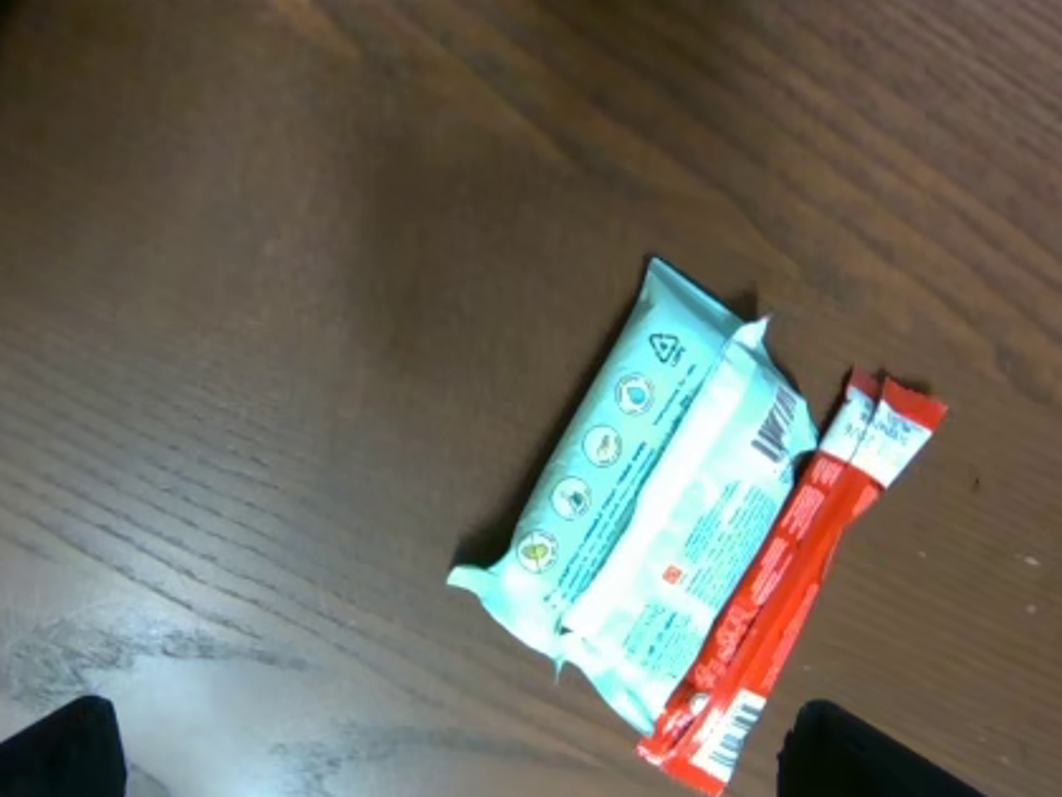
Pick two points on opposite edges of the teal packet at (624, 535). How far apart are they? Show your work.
Physical size ≈ 12.8 cm
Edges: (547, 656), (763, 320)
Apparent size = sqrt((763 - 547)^2 + (656 - 320)^2) = 399 px
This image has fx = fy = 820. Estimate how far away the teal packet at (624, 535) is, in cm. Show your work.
Depth = focal length * physical size / apparent size = 820 * 12.8 / 399 = 26.3 cm
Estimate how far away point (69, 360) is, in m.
0.252
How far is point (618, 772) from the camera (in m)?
0.288
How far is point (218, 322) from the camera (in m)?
0.256
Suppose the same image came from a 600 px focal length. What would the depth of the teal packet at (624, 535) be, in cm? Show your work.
Depth = focal length * physical size / apparent size = 600 * 12.8 / 399 = 19.2 cm
